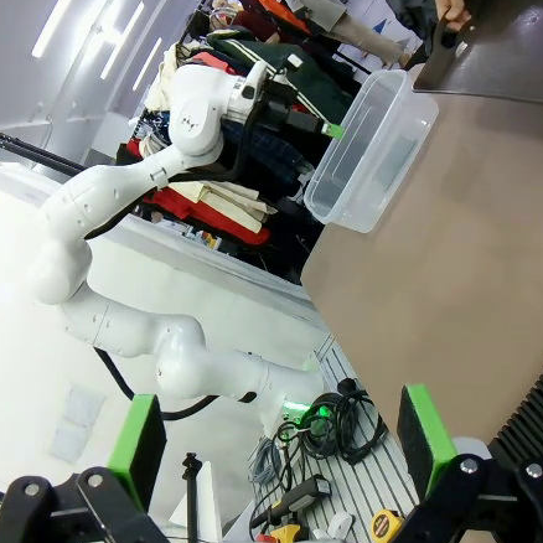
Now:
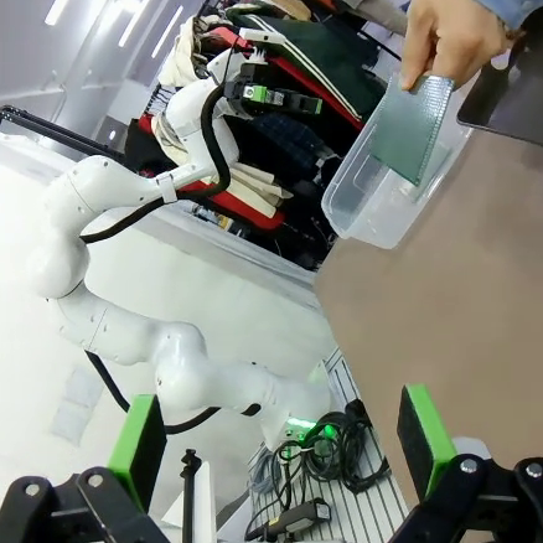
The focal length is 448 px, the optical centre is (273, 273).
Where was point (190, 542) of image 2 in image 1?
[195, 539]
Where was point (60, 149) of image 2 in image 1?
[51, 175]
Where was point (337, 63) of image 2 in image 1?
[314, 82]
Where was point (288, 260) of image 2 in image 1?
[275, 276]
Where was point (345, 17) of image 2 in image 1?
[320, 40]
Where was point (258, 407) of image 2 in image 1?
[254, 394]
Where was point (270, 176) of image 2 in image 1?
[255, 193]
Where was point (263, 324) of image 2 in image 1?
[255, 335]
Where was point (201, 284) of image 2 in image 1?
[193, 299]
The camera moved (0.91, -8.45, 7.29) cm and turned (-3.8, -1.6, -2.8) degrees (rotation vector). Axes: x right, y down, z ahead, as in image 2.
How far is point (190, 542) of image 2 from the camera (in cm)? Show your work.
In image 1: (195, 539)
Lens distortion: too large to triangulate
Depth ≈ 104.1 cm
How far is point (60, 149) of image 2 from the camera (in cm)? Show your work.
In image 1: (51, 175)
Lens distortion: too large to triangulate
Depth ≈ 207.1 cm
